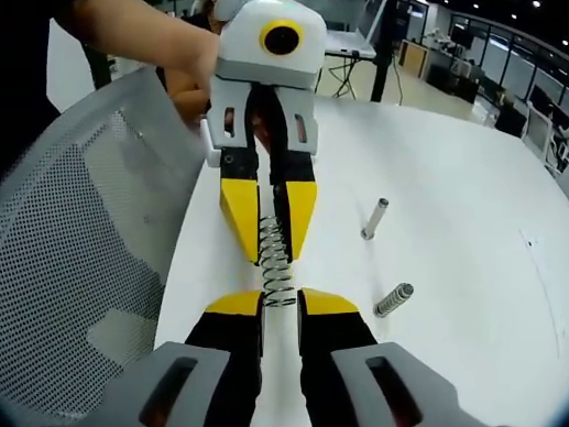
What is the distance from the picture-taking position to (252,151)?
14.0cm

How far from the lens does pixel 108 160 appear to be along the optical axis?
194 mm

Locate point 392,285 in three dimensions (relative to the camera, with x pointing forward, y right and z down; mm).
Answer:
(226, 117, 80)

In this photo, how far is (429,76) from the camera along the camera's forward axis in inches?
141.69

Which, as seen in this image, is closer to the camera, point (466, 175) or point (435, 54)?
point (466, 175)

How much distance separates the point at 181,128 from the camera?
0.307 m

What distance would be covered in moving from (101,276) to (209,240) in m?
0.129

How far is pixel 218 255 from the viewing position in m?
0.242

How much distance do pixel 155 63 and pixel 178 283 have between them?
25.1 centimetres

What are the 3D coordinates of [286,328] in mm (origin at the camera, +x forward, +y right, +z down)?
(197, 3, 106)

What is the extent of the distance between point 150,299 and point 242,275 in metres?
0.111

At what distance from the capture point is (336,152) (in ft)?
1.247

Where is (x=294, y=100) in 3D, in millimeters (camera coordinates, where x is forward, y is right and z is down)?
(161, 8, -85)

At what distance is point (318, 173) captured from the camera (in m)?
0.341

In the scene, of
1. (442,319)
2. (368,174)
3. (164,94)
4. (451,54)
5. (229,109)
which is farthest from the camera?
(451,54)

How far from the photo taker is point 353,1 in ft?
11.196

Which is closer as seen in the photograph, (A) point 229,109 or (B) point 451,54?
(A) point 229,109

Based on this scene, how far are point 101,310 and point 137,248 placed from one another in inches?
3.31

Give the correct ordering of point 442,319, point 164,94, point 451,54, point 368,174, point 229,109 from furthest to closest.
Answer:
point 451,54 → point 368,174 → point 164,94 → point 442,319 → point 229,109

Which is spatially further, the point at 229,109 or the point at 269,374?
the point at 269,374

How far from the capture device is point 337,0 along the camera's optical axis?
3.479 metres

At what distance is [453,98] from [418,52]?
4.118ft

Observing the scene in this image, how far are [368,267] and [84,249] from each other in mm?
291
